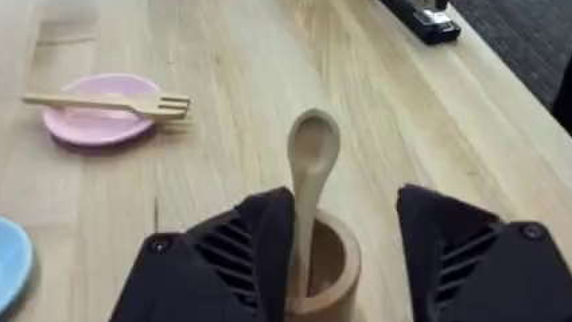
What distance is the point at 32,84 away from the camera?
0.41 meters

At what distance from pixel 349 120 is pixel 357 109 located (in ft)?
0.05

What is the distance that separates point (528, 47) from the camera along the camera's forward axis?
2.11 m

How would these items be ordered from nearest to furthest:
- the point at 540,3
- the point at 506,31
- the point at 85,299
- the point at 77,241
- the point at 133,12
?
1. the point at 85,299
2. the point at 77,241
3. the point at 133,12
4. the point at 506,31
5. the point at 540,3

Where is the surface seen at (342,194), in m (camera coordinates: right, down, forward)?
(0.038, 0.022, 0.325)

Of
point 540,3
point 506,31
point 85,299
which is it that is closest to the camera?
point 85,299

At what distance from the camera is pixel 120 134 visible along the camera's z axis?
0.36 m

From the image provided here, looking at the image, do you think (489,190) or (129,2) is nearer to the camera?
(489,190)

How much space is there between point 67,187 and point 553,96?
6.430 ft

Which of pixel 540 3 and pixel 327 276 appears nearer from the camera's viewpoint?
pixel 327 276

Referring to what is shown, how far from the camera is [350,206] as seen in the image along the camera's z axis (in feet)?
1.04

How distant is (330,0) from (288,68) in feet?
0.44

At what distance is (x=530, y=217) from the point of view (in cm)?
31.0

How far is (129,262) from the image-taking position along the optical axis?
0.29 m

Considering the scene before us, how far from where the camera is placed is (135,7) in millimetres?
496

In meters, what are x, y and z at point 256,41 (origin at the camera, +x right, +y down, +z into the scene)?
(-0.027, -0.110, 0.458)

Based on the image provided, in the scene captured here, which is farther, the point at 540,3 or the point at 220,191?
the point at 540,3

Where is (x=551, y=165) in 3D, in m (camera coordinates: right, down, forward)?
(0.197, 0.003, 0.346)

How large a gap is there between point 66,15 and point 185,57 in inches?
5.18

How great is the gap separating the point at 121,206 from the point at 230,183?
67mm

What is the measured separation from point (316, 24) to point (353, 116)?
14.3 centimetres

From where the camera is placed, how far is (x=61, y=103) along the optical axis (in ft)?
1.20

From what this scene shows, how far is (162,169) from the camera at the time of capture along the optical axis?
0.34 m
